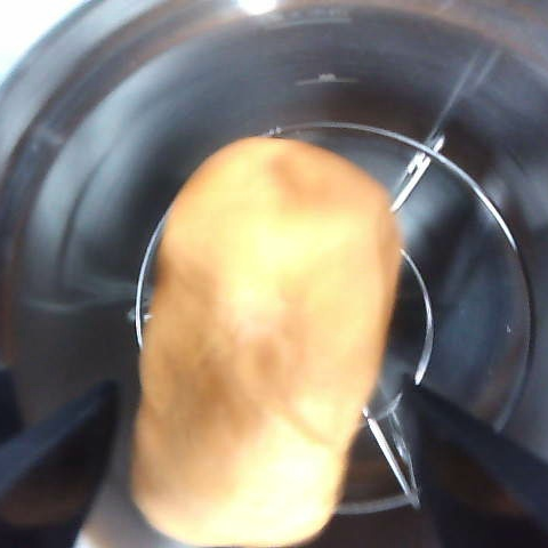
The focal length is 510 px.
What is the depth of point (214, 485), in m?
0.101
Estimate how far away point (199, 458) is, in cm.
10.1
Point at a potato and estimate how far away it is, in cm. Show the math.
Pixel: (265, 338)
Edges: (145, 326), (380, 364)
Span in the image = sqrt((380 - 145)^2 + (364 - 326)^2) = 238 px
True span ≈ 4.9 cm
Distance from the camera = focal length * true span / span in the image = 510 * 4.9 / 238 = 10.5 cm
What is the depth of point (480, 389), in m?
0.170
